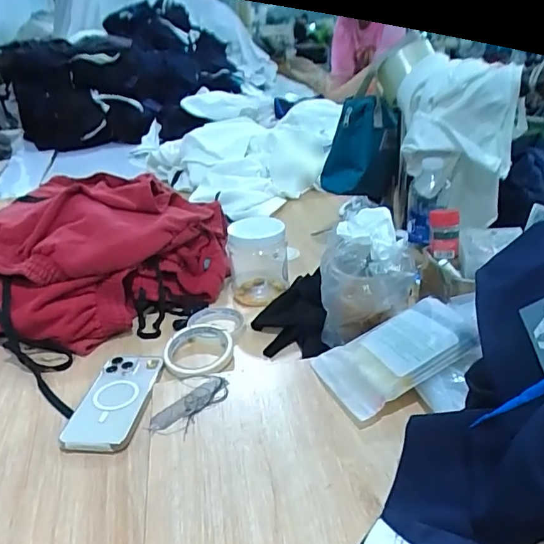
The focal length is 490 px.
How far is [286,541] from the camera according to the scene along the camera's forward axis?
0.388 m

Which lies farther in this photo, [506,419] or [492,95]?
[492,95]

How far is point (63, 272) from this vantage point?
0.701 metres

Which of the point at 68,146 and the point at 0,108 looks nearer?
the point at 68,146

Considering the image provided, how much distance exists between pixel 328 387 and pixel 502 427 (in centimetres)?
20.5

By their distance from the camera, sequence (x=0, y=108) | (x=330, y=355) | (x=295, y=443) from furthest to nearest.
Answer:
(x=0, y=108) → (x=330, y=355) → (x=295, y=443)

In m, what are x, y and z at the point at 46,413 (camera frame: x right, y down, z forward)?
(-0.277, 0.173, 0.597)

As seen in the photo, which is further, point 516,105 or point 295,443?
point 516,105

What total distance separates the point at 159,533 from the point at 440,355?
1.050ft

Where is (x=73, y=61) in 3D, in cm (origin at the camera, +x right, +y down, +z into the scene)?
(-69.9, -74.3, 173.3)

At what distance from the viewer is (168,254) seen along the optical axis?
2.642ft

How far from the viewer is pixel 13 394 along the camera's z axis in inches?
24.79

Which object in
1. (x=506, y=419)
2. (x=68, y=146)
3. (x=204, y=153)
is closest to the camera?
(x=506, y=419)

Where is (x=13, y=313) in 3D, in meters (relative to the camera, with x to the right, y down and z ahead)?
(-0.366, 0.058, 0.691)

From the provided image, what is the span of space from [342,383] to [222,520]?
0.192 metres

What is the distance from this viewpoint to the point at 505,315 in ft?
1.352

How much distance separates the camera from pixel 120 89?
176.0 cm

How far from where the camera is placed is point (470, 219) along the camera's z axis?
33.48 inches

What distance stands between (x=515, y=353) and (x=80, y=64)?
1809 mm

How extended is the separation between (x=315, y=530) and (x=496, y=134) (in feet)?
2.012

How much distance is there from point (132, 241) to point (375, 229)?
1.258 ft

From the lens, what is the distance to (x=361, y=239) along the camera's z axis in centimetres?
55.9

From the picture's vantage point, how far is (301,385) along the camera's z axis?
54.9 centimetres
